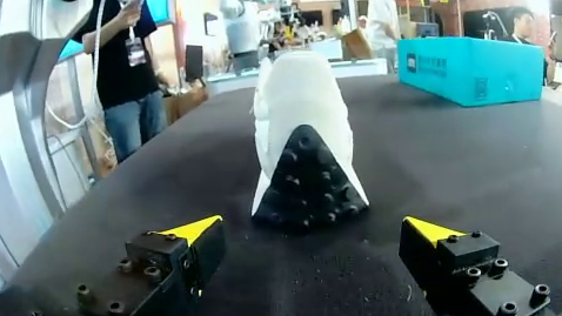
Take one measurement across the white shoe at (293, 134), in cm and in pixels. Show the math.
Physical span: about 11.6 cm
Edge pixels: (276, 60), (314, 226)
Span in pixels = sqrt((314 - 276)^2 + (226 - 60)^2) = 170 px
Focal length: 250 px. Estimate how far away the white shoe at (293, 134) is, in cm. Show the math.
Depth = focal length * physical span / span in pixels = 250 * 11.6 / 170 = 17.1 cm
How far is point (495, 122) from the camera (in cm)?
33.6
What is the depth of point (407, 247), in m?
0.101
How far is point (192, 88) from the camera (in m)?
1.890
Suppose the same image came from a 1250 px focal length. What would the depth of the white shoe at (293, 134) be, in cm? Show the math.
Depth = focal length * physical span / span in pixels = 1250 * 11.6 / 170 = 85.3 cm
